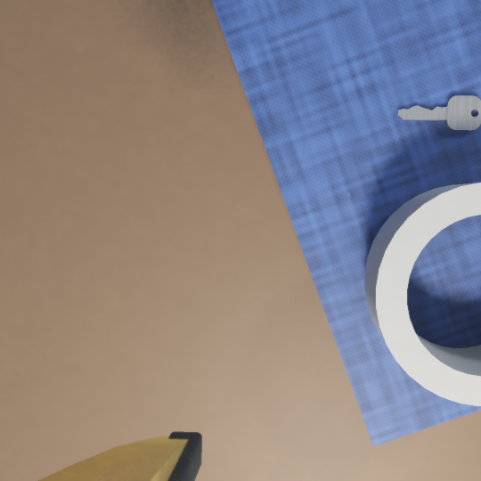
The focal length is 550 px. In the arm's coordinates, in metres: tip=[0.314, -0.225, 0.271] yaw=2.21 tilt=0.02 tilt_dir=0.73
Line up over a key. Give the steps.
Key: pixel (450, 113)
Going straight down, the gripper lands at: (359, 308)
Error right in the image ≈ 0.045 m
Error up in the image ≈ 0.106 m
Image right, in the arm's axes = (cos(yaw), sin(yaw)) = (cos(2.21), sin(2.21)) = (-0.597, 0.803)
Image up, in the arm's axes = (-sin(yaw), cos(yaw)) = (-0.803, -0.597)
Move = error right · image right + error up · image up = 0.045 · (-0.597, 0.803) + 0.106 · (-0.803, -0.597) = (-0.112, -0.027) m
Goal = tip + move = (0.314, -0.225) + (-0.112, -0.027) = (0.202, -0.252) m
Length of the move = √((-0.112)² + (-0.027)²) = 0.115 m
Already lined up (within 0.02 m)? 0.115 ≥ 0.02, so no
